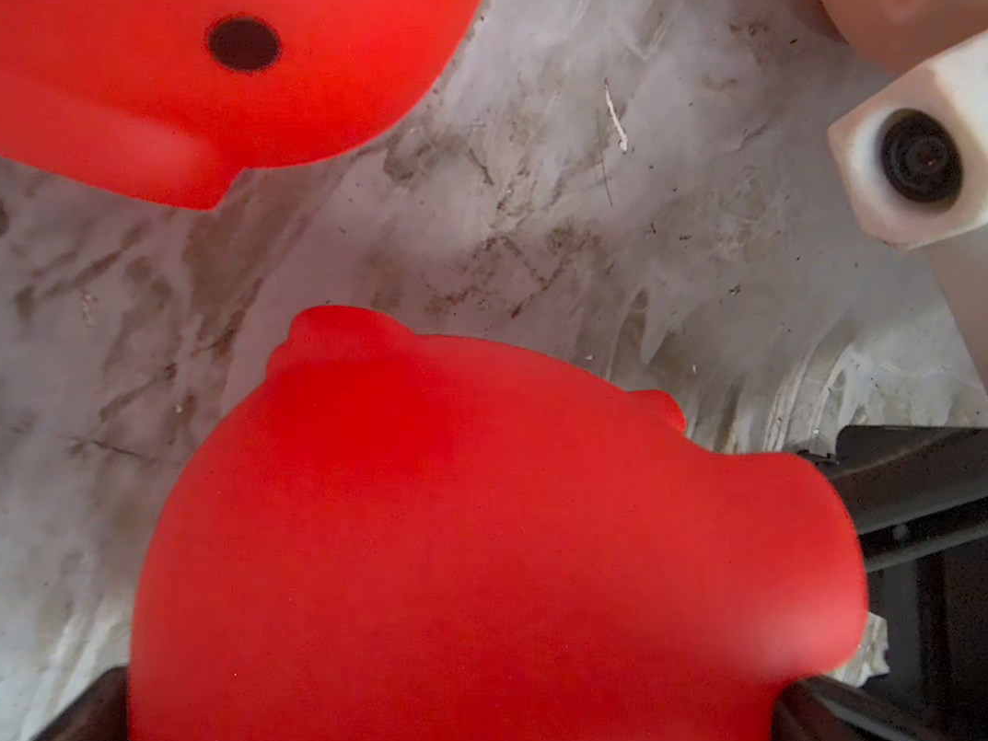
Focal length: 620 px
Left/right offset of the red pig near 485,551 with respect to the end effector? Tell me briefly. Just about 4 millimeters right.
